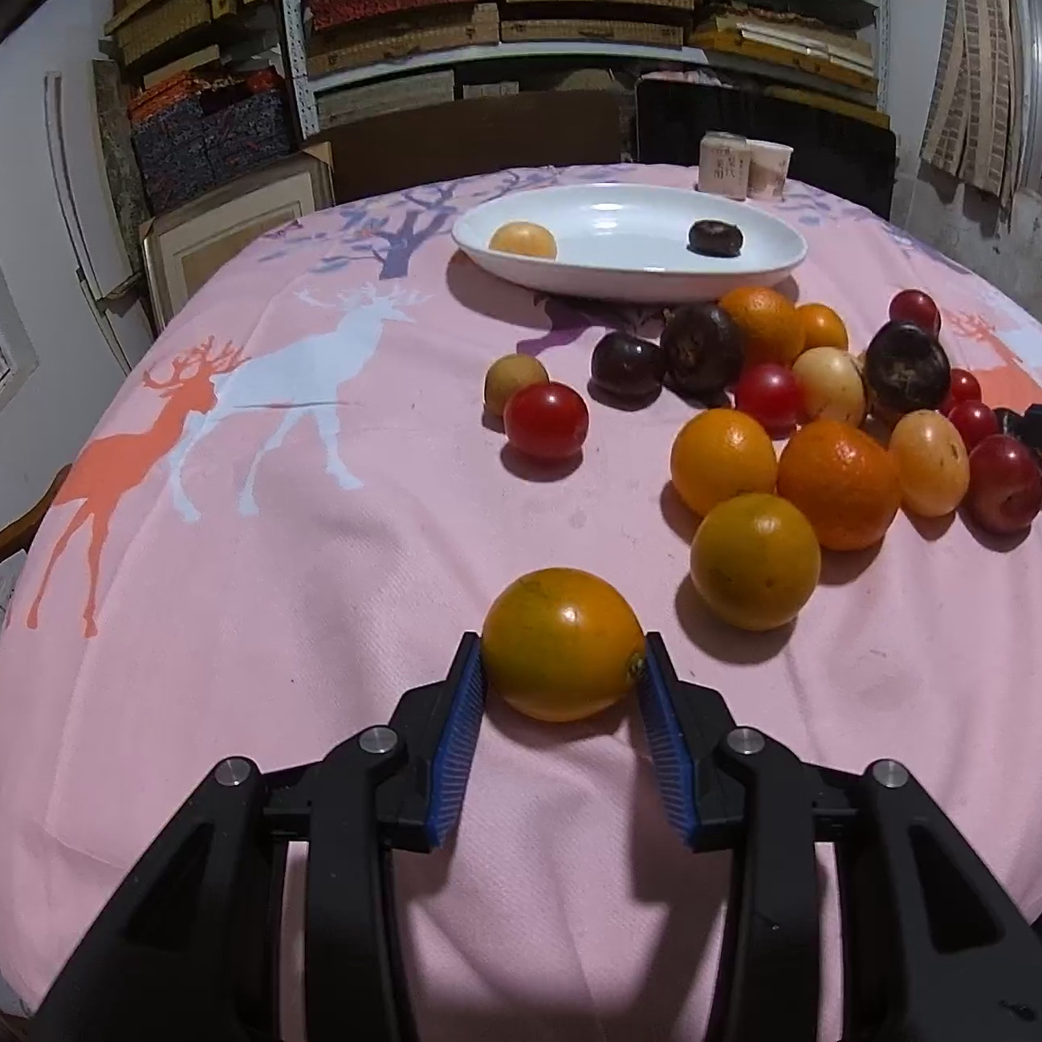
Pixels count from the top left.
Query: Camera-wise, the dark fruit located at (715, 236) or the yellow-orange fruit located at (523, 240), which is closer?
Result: The yellow-orange fruit
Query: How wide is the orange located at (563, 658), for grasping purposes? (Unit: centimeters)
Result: 3.6 centimeters
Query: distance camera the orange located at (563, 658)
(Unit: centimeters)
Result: 10.0 centimeters
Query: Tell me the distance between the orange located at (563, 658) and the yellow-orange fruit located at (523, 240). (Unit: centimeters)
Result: 26.3 centimeters
